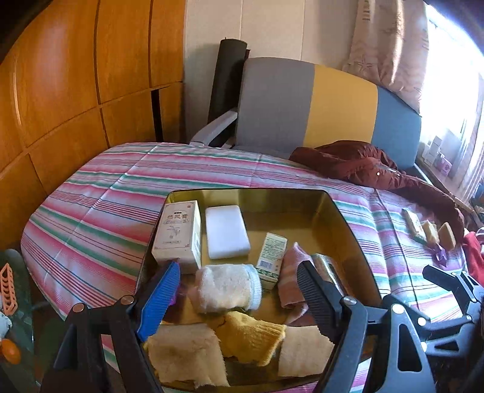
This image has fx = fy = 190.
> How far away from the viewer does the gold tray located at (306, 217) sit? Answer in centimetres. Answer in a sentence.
The distance from the camera to the gold tray located at (306, 217) is 33.0cm.
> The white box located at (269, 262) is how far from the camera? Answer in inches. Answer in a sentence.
In camera coordinates, the white box located at (269, 262) has a depth of 8.8in.
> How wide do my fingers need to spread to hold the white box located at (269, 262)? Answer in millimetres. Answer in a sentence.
To fit around the white box located at (269, 262), the fingers should spread 30mm.
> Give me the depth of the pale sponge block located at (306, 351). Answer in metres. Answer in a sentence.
The pale sponge block located at (306, 351) sits 0.133m from the camera.
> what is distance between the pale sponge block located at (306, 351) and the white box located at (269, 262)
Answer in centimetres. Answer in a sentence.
The segment joining the pale sponge block located at (306, 351) and the white box located at (269, 262) has a length of 11.8cm.
